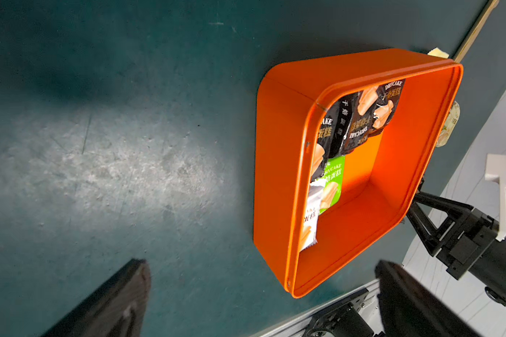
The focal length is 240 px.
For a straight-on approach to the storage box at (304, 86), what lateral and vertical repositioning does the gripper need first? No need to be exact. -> The offset is 2 cm to the right and 5 cm up.
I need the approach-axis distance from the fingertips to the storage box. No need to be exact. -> The storage box: 8 cm.
